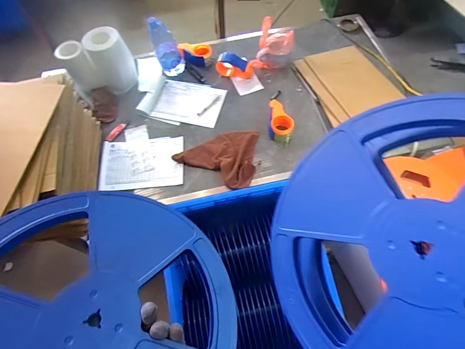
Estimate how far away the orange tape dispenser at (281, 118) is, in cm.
104.3
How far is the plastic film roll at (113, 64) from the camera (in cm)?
109.2
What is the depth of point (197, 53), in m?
1.208
